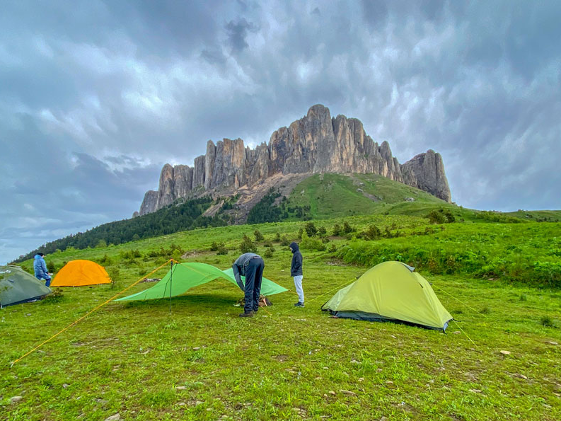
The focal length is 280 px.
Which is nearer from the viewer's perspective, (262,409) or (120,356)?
(262,409)

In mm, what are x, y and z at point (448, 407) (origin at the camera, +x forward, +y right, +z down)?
(4420, 2494, 2972)

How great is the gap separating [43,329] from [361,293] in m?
10.2

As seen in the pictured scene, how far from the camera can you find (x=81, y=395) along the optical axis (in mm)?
4393

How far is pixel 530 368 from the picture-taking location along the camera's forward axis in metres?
6.03

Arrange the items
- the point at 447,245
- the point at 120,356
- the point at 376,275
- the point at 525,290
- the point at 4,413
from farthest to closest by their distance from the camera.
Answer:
1. the point at 447,245
2. the point at 525,290
3. the point at 376,275
4. the point at 120,356
5. the point at 4,413

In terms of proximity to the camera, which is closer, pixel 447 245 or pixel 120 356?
pixel 120 356

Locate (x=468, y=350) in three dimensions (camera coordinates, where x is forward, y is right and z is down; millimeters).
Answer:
(7000, 4380, 3335)

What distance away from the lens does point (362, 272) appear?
65.3ft

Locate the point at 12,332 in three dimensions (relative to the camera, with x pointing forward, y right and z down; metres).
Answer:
(7.86, -8.12, 3.71)

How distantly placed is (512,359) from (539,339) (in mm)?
2225

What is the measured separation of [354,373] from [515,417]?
7.47 feet

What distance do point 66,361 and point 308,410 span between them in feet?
17.7

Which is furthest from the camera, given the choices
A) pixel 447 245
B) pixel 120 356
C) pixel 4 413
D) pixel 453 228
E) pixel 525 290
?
pixel 453 228

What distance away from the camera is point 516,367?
20.0ft

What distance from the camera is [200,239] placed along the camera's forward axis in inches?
2441

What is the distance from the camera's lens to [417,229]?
30106mm

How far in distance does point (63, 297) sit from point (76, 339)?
7.72 metres

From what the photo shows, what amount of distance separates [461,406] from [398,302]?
4.85 metres

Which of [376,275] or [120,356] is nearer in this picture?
[120,356]

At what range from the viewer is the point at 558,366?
6227 millimetres

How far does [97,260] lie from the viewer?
31.4 meters

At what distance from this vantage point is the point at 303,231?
45.9 meters
